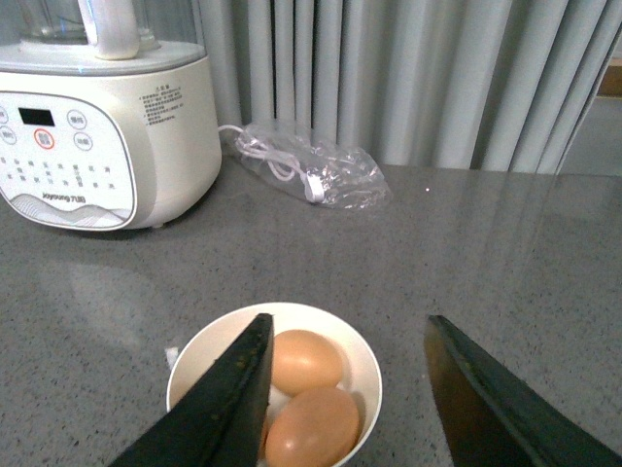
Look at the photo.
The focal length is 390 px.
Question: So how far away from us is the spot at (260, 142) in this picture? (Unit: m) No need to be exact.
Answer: The spot at (260, 142) sits about 0.56 metres away.

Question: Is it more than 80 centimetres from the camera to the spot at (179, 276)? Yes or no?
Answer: no

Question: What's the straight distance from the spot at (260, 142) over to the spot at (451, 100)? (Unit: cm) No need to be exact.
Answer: Estimated: 29 centimetres.

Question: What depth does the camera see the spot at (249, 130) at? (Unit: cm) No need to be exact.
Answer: I'd estimate 58 centimetres.

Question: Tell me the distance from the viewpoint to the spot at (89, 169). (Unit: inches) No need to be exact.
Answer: About 14 inches from the camera.

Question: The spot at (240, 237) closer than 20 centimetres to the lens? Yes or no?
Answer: no

